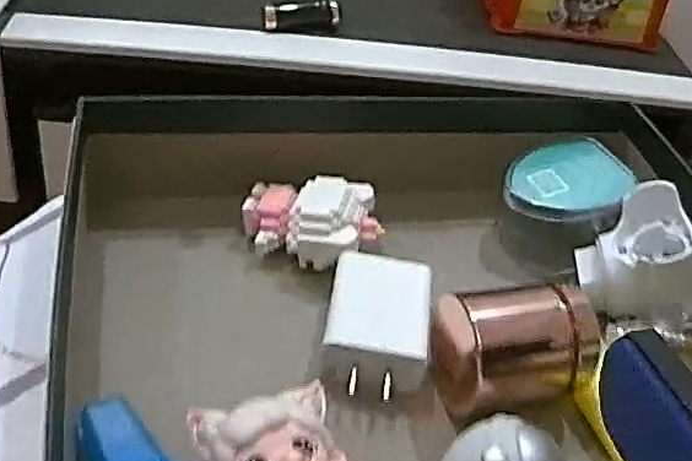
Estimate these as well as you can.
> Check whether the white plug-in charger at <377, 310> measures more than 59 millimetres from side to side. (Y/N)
N
